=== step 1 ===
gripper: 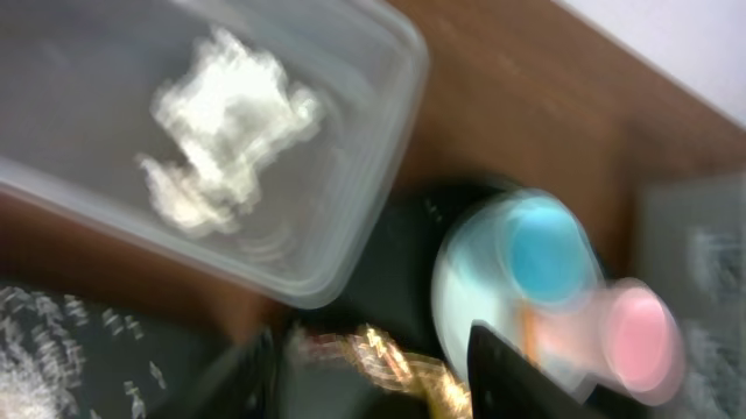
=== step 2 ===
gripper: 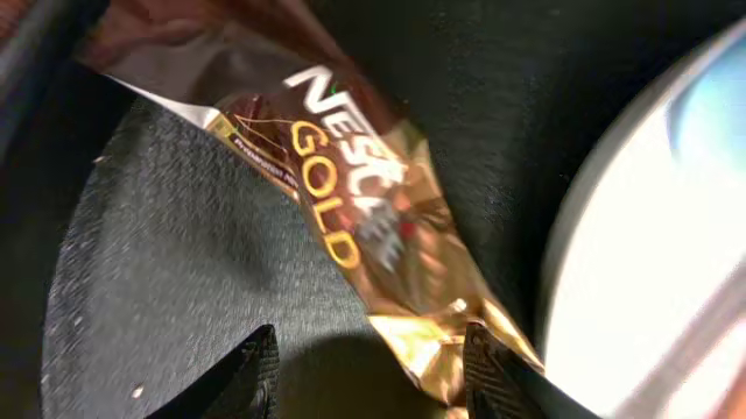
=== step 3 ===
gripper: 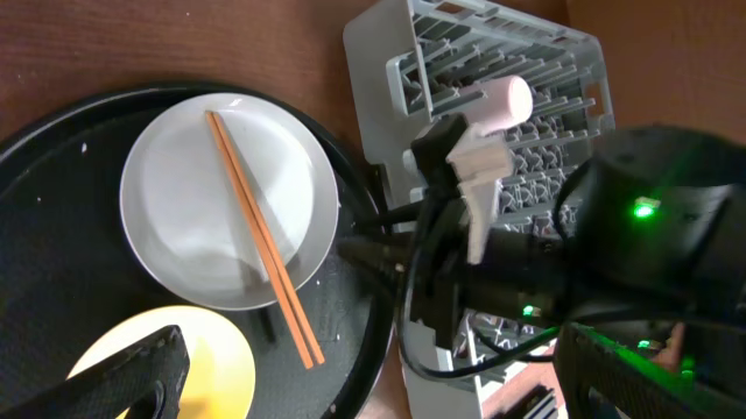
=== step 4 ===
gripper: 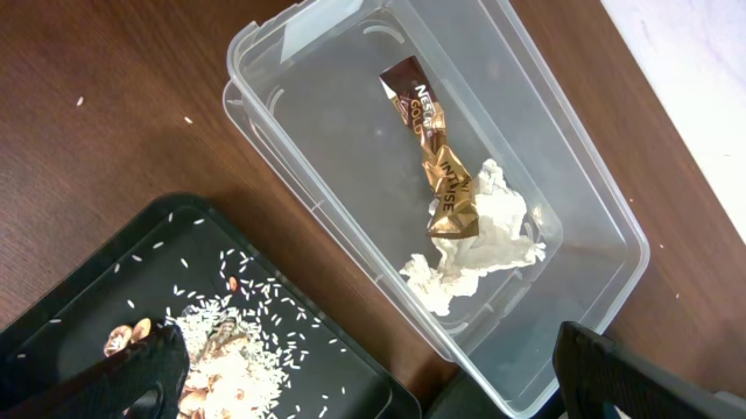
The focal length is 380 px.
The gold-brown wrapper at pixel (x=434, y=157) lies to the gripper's right.
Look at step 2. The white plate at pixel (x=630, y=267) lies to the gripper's right.
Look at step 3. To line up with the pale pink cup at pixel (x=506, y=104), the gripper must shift right.
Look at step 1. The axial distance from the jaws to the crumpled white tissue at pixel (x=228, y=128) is 21.0 cm.
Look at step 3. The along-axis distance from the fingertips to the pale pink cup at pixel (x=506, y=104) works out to 38.8 cm.
